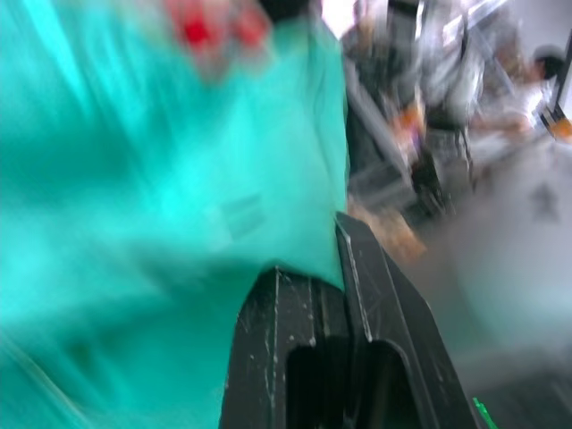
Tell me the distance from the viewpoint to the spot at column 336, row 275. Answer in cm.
6.9 cm
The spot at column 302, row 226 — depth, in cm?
7.3 cm
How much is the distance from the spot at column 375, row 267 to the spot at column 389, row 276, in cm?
0.3 cm
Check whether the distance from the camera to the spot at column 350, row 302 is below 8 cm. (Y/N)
Y
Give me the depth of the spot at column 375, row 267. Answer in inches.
2.6 in
